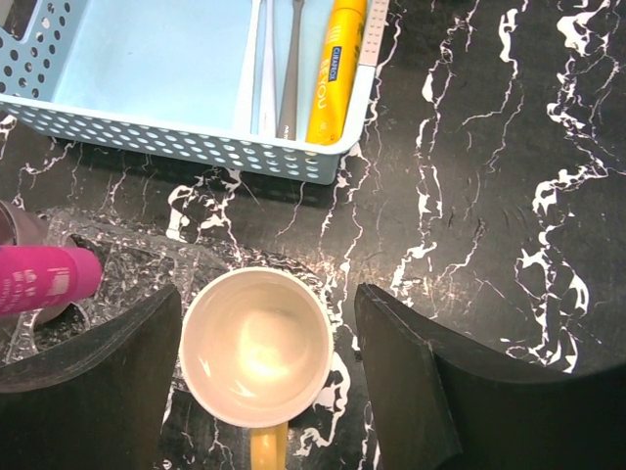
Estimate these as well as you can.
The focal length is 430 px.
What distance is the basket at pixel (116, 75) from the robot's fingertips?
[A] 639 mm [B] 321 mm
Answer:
B
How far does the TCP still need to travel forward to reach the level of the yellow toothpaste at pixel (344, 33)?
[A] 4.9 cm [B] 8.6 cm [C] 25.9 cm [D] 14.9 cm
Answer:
C
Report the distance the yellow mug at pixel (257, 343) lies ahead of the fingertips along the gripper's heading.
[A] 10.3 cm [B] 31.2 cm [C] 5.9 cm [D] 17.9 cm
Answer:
C
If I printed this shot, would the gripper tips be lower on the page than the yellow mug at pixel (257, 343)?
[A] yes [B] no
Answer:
B
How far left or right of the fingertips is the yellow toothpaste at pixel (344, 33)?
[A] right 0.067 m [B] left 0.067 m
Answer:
A
